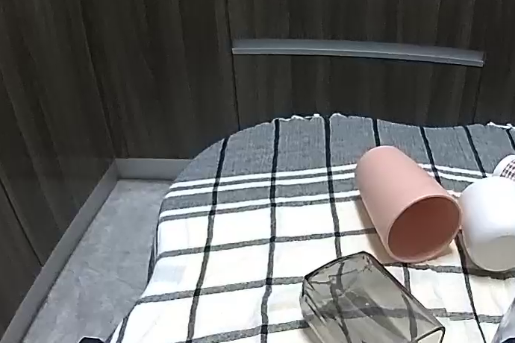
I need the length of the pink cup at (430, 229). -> Around 4.6 in, longest side.
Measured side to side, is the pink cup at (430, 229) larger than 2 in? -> yes
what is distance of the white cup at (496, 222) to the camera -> It's roughly 14.4 in from the lens.
